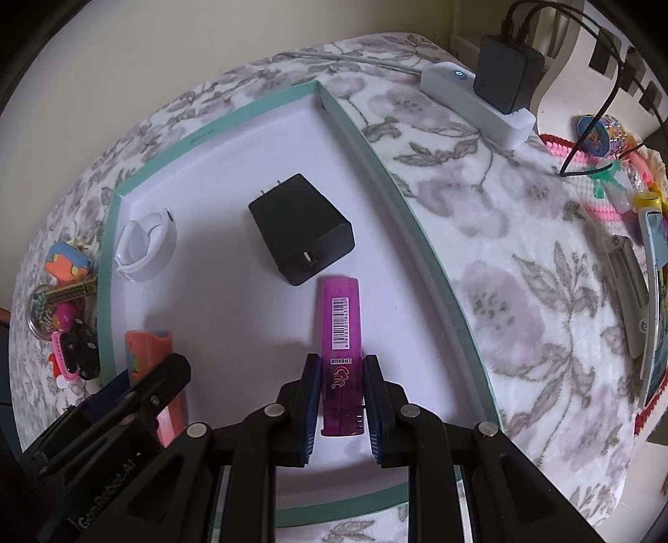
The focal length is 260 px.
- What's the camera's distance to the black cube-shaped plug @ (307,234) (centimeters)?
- The black cube-shaped plug @ (307,234) sits about 12.4 centimeters away.
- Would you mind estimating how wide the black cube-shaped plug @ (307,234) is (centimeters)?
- Around 4.0 centimeters, I'd say.
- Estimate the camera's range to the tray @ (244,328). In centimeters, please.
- Its depth is about 14.7 centimeters.
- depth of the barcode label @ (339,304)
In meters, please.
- Around 0.131 meters.
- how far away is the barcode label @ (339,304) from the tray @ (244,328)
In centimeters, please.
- Approximately 6.1 centimeters.
